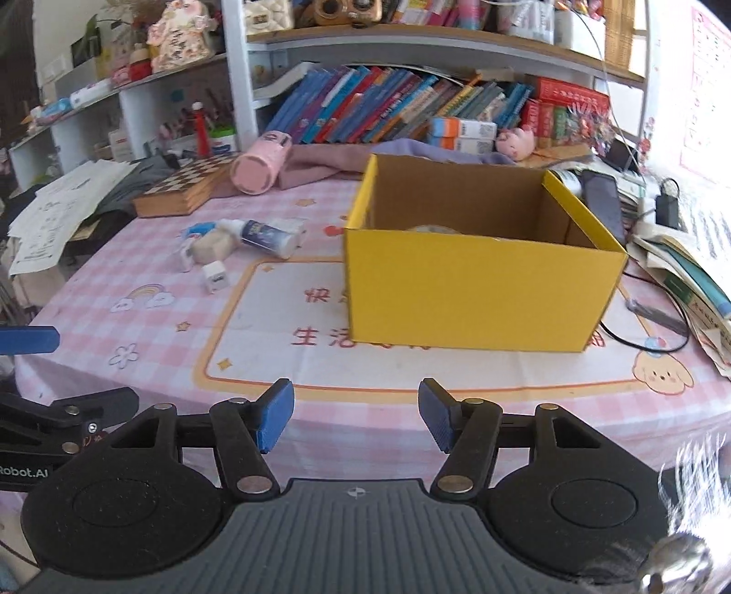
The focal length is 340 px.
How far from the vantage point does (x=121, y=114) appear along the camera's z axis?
0.91m

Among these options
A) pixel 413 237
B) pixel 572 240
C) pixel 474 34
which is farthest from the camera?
pixel 474 34

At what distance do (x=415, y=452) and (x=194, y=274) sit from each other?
1.160 ft

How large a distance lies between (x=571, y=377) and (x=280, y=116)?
2.639ft

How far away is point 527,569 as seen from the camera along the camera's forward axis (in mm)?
35

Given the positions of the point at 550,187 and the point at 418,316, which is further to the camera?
the point at 550,187

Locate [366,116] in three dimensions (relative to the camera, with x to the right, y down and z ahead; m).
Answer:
(0.029, -0.442, 0.716)

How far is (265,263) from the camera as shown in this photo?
43.8cm

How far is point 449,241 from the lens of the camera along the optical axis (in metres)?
0.24

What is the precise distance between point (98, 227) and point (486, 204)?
29.41 inches

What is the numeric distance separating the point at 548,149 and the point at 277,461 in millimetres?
808

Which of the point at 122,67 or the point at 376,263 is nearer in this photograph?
the point at 376,263

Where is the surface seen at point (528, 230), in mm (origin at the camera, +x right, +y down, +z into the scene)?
(249, -106, 436)

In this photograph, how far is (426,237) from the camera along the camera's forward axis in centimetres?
24.1

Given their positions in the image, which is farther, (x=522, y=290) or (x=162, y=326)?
(x=162, y=326)

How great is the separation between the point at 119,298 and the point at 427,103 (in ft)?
2.40

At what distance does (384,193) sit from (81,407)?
0.41 m

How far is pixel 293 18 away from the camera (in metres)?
0.55

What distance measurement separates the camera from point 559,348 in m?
0.29

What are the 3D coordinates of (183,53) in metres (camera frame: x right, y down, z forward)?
(-0.391, -0.577, 0.550)

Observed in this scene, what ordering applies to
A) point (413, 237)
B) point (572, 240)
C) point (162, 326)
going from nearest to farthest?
1. point (413, 237)
2. point (572, 240)
3. point (162, 326)

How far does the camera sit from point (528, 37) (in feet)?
1.51

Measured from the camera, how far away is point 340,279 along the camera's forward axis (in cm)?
40.3
